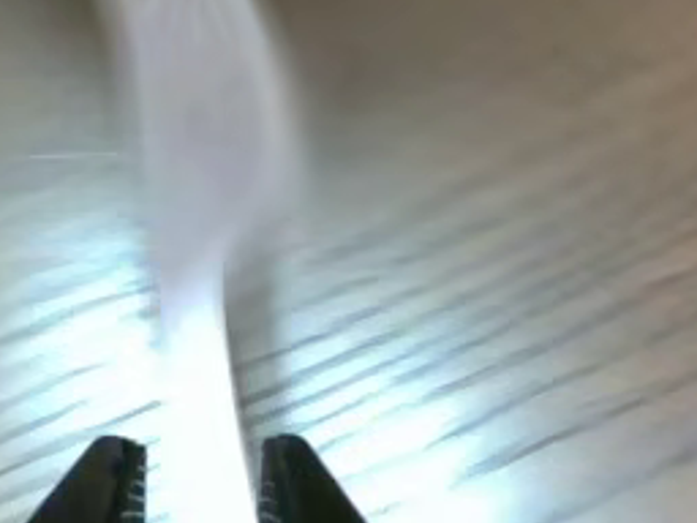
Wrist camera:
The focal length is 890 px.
Quick one: depth of point (434, 9)?
12.8 cm
How far into the scene is point (121, 88), counting from the camera?
12.8 cm
What distance is point (407, 273) from the camera at?
14.6 cm
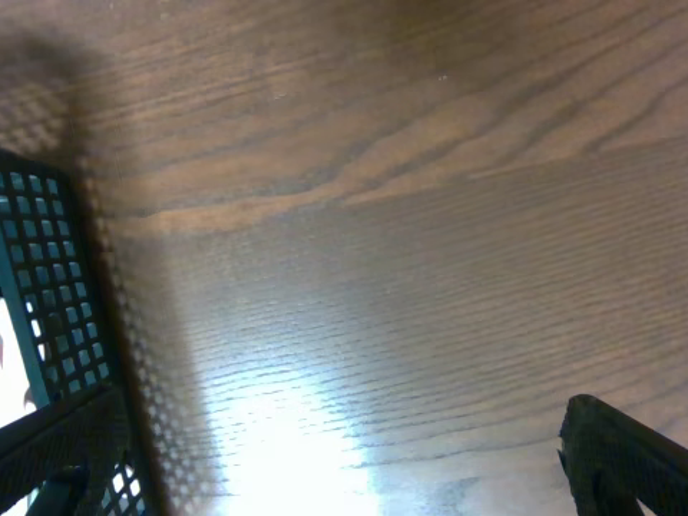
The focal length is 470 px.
Quick one: depth of point (478, 340)?
28.0 cm
How far into the scene is point (244, 79), counting from the camera?
27.4 cm
What distance is point (221, 231) from the camera at?
28.3 cm
